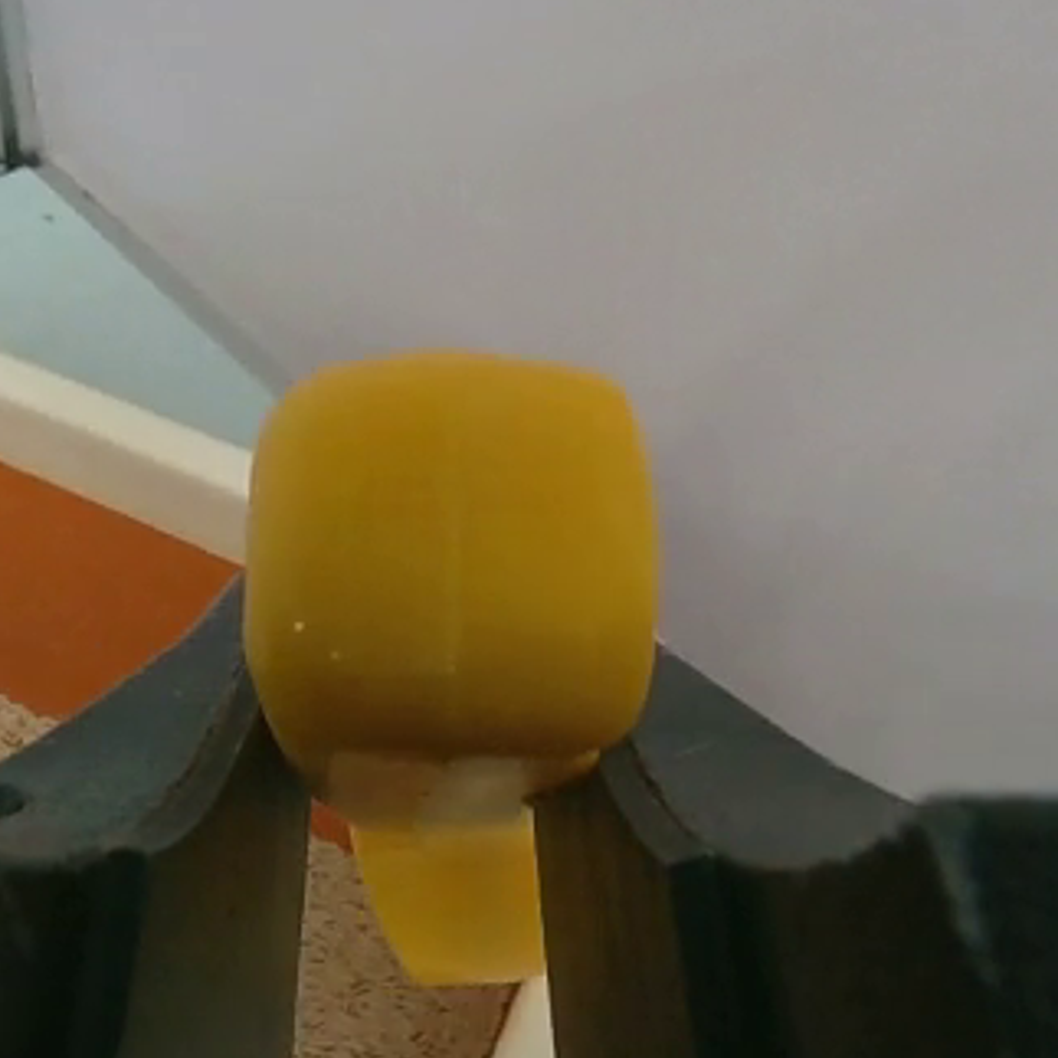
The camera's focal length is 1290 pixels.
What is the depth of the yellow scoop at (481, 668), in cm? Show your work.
Actual size ~ 2.6 cm
Edge pixels: (253, 668), (650, 668)
Size in pixels = 650 - 253 = 397 px
Distance = focal length * actual size / size in pixels = 1290 * 2.6 / 397 = 8.4 cm
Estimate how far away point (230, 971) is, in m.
0.079
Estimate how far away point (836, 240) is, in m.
0.319
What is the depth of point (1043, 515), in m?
0.310
